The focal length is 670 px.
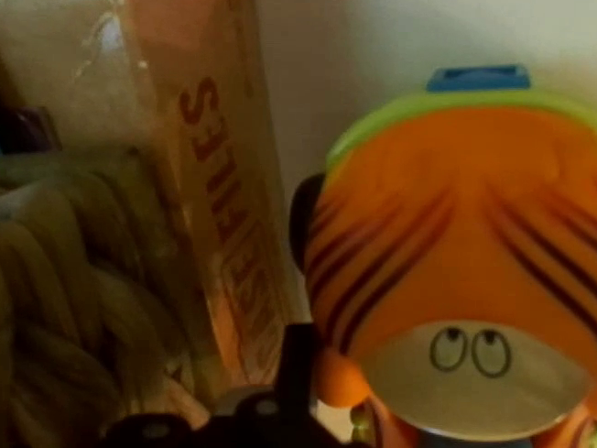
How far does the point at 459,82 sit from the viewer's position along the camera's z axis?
15.4cm

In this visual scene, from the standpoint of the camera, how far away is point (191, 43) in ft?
0.527

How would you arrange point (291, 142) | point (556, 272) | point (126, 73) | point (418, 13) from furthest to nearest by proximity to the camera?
point (291, 142) → point (418, 13) → point (126, 73) → point (556, 272)

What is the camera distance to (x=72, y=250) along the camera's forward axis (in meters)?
0.128

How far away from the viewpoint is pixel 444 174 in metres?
0.134

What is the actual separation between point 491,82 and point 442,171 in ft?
0.103

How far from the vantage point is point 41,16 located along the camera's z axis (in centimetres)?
15.0

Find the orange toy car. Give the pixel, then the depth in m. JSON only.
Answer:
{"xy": [481, 278], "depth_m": 0.129}

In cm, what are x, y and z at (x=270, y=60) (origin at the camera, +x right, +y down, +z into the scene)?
(-0.7, -4.6, 19.2)

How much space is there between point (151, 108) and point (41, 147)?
0.111 ft

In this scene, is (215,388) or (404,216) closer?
(404,216)

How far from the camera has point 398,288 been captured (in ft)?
0.442

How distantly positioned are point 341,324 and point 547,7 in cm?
9.1

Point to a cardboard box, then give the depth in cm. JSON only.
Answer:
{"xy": [203, 48], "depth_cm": 16.4}

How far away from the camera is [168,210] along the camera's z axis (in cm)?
16.1

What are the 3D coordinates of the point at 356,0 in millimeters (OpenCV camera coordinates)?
(15, -57, 176)

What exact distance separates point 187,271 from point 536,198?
0.080m

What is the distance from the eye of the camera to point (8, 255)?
0.382ft
